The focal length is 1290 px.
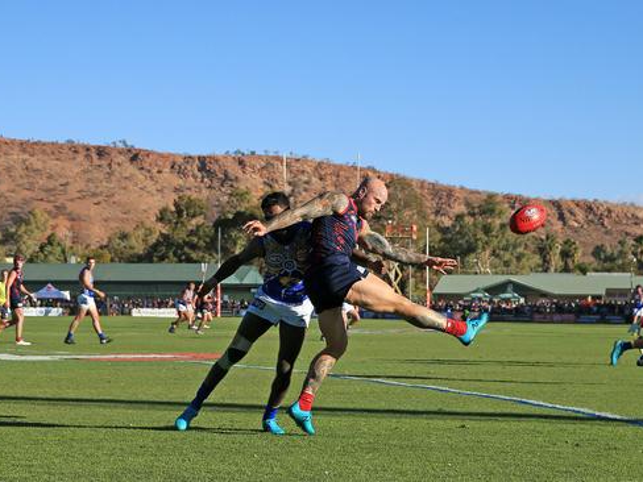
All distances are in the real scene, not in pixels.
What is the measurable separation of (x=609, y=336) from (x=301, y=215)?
3730 centimetres

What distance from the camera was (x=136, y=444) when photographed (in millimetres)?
9680

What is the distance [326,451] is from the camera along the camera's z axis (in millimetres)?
9392

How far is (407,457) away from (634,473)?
1.58 meters

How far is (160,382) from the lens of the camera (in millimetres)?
17055

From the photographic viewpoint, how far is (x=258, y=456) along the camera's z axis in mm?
9105

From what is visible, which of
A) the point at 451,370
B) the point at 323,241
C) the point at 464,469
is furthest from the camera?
the point at 451,370

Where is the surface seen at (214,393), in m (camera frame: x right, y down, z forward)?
(-1.26, 1.78, 15.07)

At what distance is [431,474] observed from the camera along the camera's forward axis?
824cm

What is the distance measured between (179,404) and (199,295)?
2.14 metres

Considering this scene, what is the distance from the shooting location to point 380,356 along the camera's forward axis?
85.6ft

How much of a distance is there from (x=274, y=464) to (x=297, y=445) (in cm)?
108

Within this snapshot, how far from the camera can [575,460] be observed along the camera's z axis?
900 centimetres

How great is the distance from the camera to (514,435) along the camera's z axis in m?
10.6

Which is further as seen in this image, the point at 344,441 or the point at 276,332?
the point at 276,332

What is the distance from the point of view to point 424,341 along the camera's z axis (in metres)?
35.7

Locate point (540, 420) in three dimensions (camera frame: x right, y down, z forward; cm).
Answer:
(204, 167, 1202)

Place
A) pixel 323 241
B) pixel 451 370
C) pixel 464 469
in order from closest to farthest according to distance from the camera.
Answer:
pixel 464 469, pixel 323 241, pixel 451 370

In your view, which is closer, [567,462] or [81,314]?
[567,462]

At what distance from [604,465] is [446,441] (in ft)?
5.41

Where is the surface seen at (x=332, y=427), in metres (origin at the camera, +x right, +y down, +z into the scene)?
(0.10, 1.61, 11.10)

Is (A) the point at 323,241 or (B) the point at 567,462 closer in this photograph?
(B) the point at 567,462

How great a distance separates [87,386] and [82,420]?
4.66 metres
